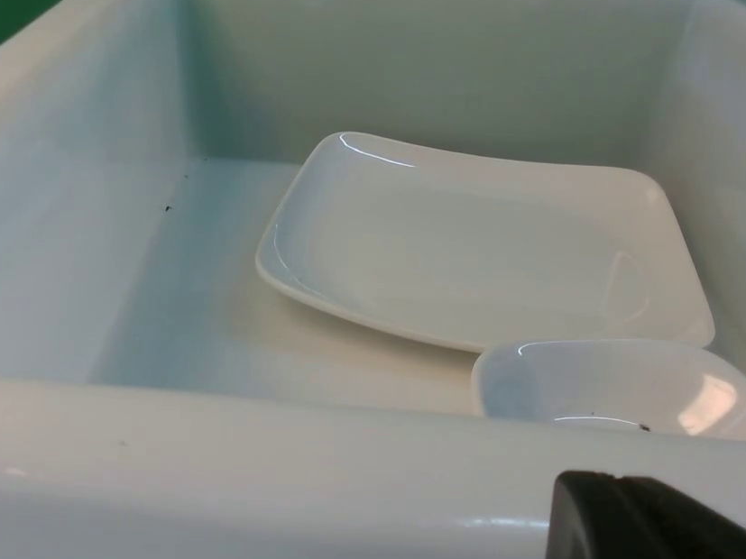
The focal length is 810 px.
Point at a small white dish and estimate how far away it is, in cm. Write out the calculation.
Position in the image: (474, 252)
Opposite edges: (271, 222), (698, 280)
Size in the image = sqrt((698 - 271)^2 + (280 - 222)^2) = 431 px
Physical size ≈ 24.1 cm
Depth = focal length * physical size / size in the image = 810 * 24.1 / 431 = 45.3 cm
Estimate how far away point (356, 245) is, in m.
0.483
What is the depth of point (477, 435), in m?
0.146
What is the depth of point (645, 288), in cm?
46.3
